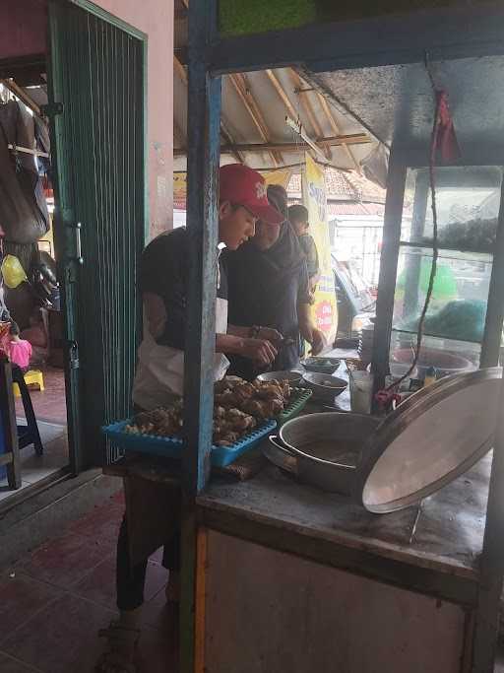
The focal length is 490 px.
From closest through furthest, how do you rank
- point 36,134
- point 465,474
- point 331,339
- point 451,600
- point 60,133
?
point 451,600 → point 465,474 → point 60,133 → point 36,134 → point 331,339

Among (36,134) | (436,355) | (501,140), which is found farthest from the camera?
(36,134)

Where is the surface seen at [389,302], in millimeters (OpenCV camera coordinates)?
(627, -157, 2244)

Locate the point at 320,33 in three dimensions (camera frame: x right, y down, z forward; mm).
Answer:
(146, -649, 1053)

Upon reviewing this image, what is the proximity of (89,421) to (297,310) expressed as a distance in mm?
1664

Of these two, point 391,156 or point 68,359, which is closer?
point 391,156

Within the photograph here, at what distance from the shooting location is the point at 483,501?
4.46ft

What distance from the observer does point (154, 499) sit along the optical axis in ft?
5.31

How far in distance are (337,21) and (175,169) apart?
7620mm

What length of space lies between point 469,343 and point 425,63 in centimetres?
155

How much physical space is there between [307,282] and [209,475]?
233 cm

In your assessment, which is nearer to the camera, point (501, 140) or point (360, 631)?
point (360, 631)

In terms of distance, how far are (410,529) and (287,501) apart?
316 mm

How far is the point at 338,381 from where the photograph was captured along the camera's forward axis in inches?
94.0

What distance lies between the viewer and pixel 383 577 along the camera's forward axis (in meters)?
1.15

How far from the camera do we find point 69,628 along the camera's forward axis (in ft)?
7.59

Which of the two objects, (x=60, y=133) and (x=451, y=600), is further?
(x=60, y=133)

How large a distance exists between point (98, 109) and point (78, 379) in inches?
69.7

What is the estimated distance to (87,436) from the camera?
3.45 meters

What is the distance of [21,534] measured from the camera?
2809 mm

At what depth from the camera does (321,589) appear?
1.24 meters

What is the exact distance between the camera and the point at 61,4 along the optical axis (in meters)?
2.89

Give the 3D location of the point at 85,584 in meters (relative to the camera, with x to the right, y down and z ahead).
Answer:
(-0.88, 1.31, 2.60)
